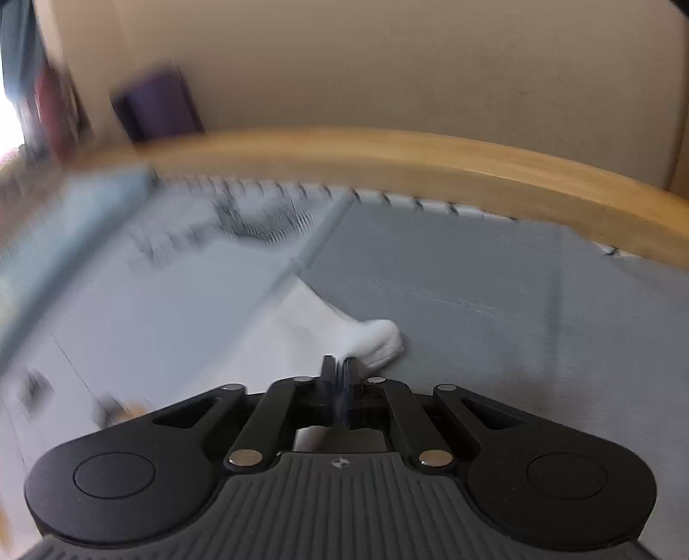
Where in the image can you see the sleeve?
[370, 340]

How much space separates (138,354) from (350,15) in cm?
69.0

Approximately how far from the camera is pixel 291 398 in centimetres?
8.6

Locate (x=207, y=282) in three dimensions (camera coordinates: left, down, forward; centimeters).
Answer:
(12.3, -0.7, 27.7)

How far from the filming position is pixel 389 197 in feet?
1.007

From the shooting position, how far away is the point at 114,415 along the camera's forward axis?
193 millimetres

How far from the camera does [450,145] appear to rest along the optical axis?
0.946 feet

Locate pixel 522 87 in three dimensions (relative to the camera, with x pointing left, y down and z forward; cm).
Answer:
(-33.5, -37.6, 43.8)

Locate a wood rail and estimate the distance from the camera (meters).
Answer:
(430, 159), 0.274 meters

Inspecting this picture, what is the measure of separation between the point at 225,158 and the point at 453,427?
44.1 centimetres

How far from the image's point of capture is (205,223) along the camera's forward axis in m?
0.349

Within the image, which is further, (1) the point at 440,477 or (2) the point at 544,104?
(2) the point at 544,104

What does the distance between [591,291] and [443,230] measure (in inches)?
5.24

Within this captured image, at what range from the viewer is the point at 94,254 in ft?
1.265

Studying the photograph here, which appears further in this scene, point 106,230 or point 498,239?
point 106,230

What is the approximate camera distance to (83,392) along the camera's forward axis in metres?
0.213

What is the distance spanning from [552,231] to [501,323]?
0.374 feet

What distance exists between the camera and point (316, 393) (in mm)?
98
